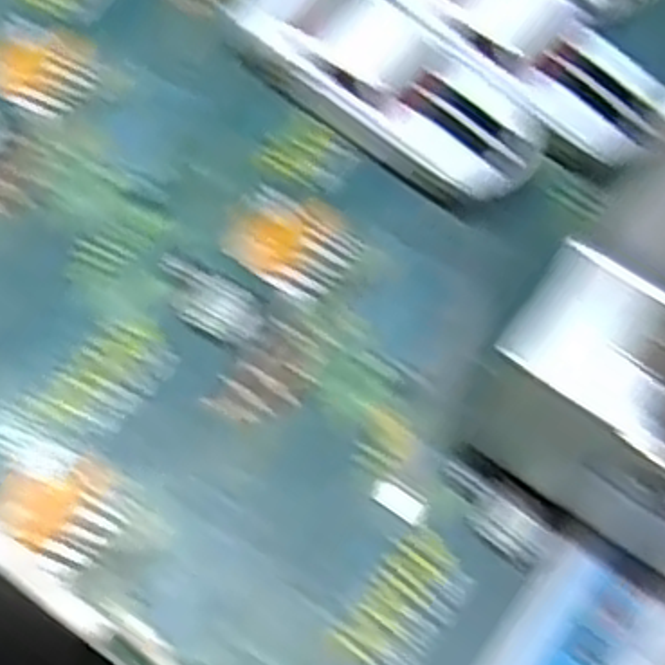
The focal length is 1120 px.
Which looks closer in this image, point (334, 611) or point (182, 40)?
point (334, 611)

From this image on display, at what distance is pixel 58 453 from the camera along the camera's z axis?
0.415 m

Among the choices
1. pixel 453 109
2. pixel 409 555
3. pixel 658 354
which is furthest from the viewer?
pixel 453 109

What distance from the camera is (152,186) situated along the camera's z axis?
47.2 centimetres

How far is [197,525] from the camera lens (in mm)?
413

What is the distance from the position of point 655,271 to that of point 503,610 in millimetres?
134

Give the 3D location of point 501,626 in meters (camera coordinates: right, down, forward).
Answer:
(0.060, 0.106, 0.412)

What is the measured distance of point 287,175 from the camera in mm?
478

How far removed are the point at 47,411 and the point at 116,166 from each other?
4.57 inches

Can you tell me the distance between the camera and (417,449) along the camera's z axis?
433mm

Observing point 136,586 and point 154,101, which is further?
point 154,101

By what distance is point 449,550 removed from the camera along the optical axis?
42.1 centimetres

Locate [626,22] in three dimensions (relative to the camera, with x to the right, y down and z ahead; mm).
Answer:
(123, -131, 486)

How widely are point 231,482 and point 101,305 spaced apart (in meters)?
0.088

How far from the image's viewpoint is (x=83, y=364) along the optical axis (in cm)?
43.0

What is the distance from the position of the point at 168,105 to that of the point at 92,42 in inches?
1.97

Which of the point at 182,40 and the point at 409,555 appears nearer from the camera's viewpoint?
the point at 409,555

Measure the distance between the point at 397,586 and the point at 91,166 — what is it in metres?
0.216

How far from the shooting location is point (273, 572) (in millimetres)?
409

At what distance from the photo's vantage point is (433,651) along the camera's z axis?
405 millimetres

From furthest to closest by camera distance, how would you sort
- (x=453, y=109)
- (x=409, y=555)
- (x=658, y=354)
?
(x=453, y=109) → (x=409, y=555) → (x=658, y=354)

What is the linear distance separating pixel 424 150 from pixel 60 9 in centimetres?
18.0

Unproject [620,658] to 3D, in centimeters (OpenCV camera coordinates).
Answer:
(10.2, 11.6, 41.1)
